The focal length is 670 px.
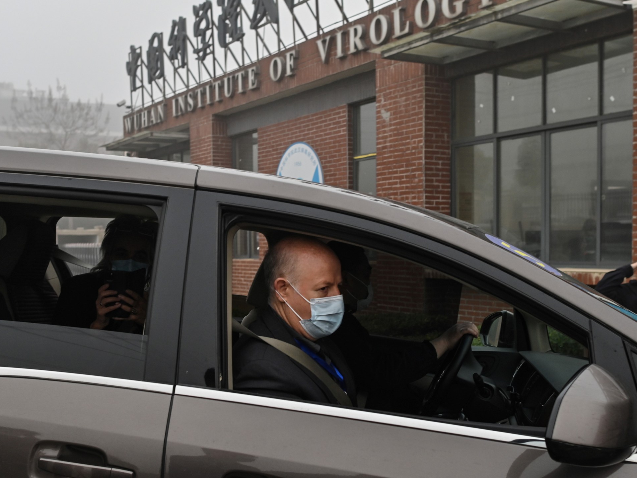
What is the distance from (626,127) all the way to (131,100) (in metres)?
14.8

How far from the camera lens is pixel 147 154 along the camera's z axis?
18.8 m

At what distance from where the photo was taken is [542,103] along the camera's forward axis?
27.3 feet

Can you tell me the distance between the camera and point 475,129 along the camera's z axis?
934cm

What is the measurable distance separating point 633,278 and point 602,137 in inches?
65.7

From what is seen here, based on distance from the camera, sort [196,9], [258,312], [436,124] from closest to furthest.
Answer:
[258,312]
[436,124]
[196,9]

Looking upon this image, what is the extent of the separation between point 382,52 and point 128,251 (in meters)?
6.76

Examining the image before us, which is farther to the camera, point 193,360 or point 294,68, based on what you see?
point 294,68

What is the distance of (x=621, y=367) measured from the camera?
59.3 inches

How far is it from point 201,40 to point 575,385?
14.8 meters

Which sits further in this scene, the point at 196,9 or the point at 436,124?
the point at 196,9

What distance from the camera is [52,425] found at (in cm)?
144

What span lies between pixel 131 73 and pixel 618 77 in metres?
14.4

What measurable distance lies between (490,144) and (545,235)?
4.95ft

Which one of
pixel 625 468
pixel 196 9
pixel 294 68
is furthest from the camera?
pixel 196 9

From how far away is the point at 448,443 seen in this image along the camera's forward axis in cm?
147

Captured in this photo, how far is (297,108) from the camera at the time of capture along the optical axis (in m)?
12.7

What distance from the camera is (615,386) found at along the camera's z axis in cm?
138

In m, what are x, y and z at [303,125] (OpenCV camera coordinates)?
(-0.29, -2.14, 12.58)

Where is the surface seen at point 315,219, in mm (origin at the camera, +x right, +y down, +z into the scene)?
(-8, -48, 1642)

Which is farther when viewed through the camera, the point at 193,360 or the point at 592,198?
the point at 592,198

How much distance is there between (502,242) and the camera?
5.76 ft

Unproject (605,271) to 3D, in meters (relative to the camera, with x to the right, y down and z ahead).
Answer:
(3.07, 0.35, 7.34)
